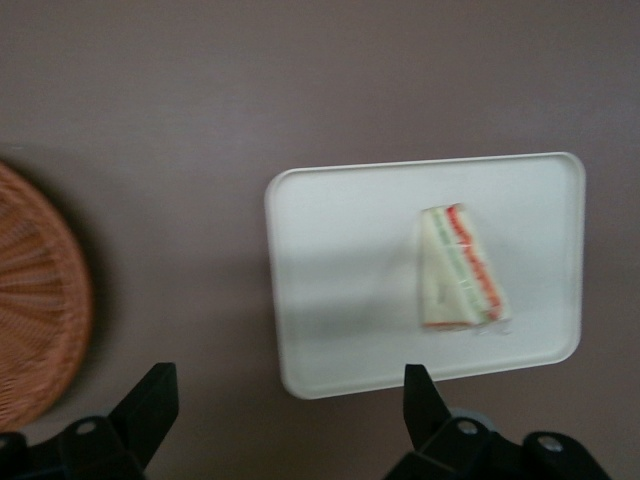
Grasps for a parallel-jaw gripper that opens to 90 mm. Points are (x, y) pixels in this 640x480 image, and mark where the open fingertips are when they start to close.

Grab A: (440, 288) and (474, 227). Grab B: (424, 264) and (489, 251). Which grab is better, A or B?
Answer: B

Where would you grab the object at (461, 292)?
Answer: [[432, 303], [497, 273]]

